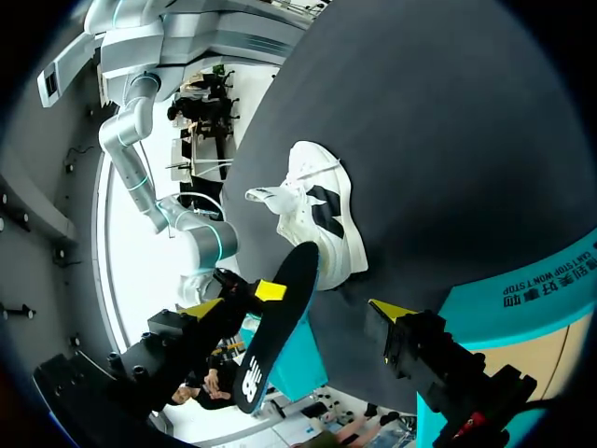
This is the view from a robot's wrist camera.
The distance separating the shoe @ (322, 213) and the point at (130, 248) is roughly 3.43 m.
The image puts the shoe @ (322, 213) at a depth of 0.31 m.
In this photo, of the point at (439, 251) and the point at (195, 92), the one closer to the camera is the point at (439, 251).
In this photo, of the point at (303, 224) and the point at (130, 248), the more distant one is the point at (130, 248).
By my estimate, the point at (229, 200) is 0.99 m from the camera.
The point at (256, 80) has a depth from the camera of 2.19 m.
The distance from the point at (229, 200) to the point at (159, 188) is 2.82 m.
